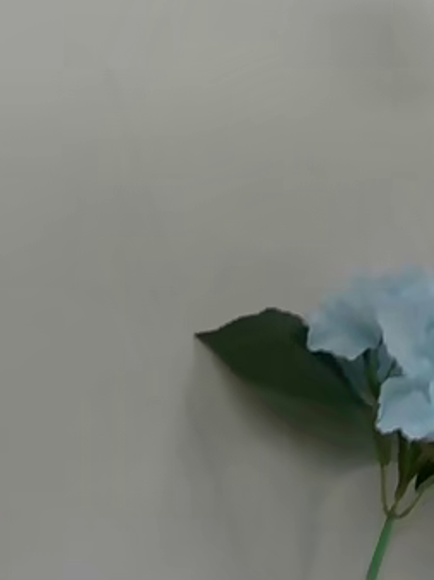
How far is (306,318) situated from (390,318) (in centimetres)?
8.8

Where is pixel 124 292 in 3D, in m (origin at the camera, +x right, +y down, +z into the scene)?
(-0.044, 0.001, 0.322)

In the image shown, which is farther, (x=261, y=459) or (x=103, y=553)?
(x=261, y=459)

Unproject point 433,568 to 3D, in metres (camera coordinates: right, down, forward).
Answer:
(0.113, 0.146, 0.345)

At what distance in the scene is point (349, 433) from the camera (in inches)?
13.70

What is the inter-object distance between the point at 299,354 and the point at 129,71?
0.577 ft

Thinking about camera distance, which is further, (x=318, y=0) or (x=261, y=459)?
(x=318, y=0)

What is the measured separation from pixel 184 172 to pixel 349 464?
0.570 feet

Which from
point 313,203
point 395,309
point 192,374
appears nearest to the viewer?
point 395,309

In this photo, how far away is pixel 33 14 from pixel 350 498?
295 mm

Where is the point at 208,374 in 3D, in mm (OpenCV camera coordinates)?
(-4, 41, 327)

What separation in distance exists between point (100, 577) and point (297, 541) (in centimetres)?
9.5

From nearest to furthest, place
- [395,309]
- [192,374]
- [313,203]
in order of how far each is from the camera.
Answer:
[395,309] < [192,374] < [313,203]

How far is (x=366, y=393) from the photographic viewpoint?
30.0 centimetres

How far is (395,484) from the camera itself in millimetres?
350

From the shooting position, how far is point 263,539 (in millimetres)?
313

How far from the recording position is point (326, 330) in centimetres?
31.7

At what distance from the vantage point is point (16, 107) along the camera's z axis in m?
0.328

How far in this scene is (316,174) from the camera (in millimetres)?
391

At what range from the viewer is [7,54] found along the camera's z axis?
1.099ft

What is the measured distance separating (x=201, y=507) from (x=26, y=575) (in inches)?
3.10

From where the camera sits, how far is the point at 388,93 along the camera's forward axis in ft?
1.429

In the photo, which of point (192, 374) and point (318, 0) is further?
point (318, 0)
